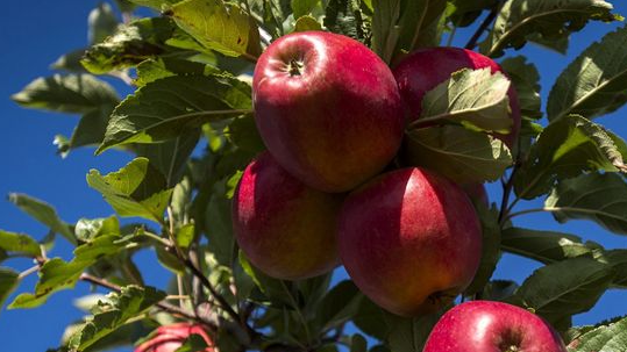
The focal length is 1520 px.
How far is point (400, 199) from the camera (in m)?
0.741
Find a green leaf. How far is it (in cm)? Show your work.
Pixel: (175, 108)
Opposite edges: (106, 129), (249, 88)
Size in pixels = sqrt((249 - 106)^2 + (129 - 88)^2) = 149 px
Actual size ≈ 8.0 cm
Depth = focal length * actual size / size in pixels = 1520 * 8.0 / 149 = 81.6 cm
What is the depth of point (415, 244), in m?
0.734
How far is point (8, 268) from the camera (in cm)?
101.0
